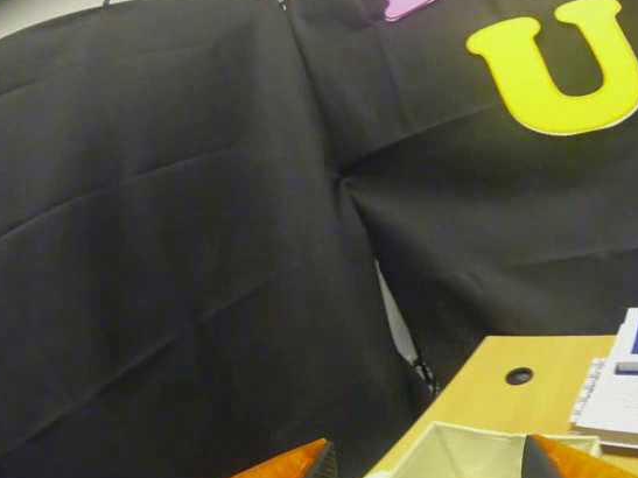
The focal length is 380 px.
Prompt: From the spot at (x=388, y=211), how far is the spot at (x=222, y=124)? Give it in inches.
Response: 19.1 inches

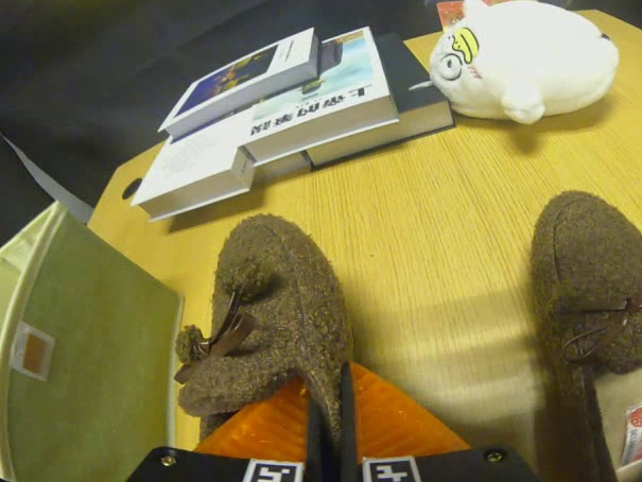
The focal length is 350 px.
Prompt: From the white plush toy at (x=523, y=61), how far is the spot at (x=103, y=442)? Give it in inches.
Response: 19.2 inches

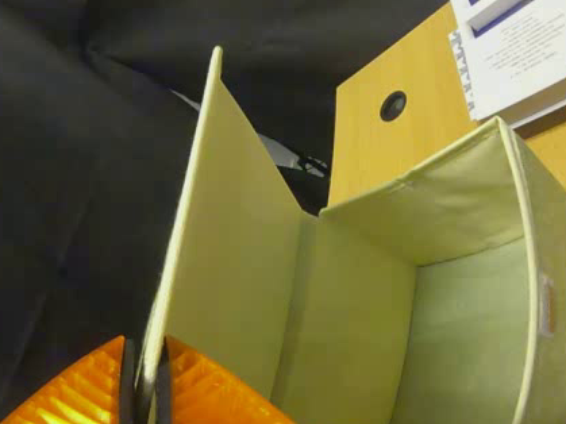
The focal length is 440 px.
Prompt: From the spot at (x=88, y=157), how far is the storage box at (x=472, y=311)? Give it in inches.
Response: 28.8 inches

